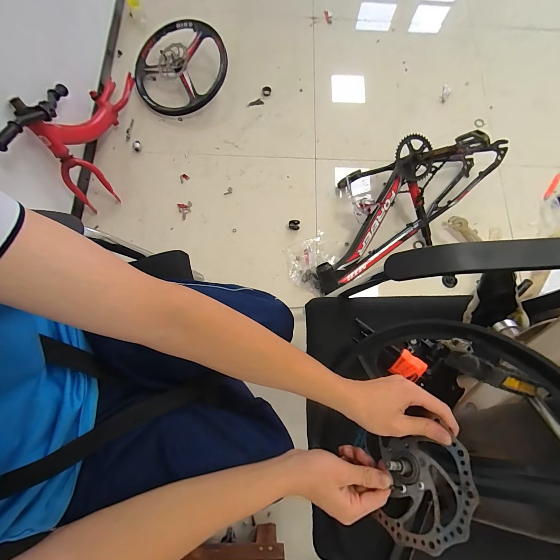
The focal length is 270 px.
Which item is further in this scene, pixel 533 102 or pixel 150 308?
pixel 533 102

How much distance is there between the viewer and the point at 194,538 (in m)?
0.293

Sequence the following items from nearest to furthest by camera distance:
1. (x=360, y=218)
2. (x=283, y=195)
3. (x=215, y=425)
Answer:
(x=215, y=425) < (x=360, y=218) < (x=283, y=195)

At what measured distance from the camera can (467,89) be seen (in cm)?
129.8

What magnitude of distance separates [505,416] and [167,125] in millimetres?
1447

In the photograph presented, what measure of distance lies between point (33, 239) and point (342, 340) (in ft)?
1.701

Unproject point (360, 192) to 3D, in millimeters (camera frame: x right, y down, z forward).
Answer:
(354, -386, 1187)

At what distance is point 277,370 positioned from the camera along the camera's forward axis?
0.302 meters

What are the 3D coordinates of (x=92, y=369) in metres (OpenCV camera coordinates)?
(-0.276, 0.131, 0.397)

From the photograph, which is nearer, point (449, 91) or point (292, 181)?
point (292, 181)

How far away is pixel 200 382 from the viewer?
52.0 cm

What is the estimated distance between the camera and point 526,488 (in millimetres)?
290

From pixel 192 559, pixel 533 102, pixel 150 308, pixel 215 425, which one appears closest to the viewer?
pixel 150 308

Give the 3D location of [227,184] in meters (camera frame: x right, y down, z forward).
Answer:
(-0.220, -0.397, 1.121)

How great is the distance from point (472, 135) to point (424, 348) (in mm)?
807

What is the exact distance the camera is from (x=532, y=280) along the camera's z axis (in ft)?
3.353

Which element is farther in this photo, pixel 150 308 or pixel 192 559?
pixel 192 559

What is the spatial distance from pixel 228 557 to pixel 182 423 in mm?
533

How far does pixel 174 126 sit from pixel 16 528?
1322mm

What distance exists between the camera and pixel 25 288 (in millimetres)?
199

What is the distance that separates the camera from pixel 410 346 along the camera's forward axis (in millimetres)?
544

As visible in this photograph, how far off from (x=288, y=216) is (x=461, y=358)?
873 mm

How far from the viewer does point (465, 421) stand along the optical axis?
404 mm
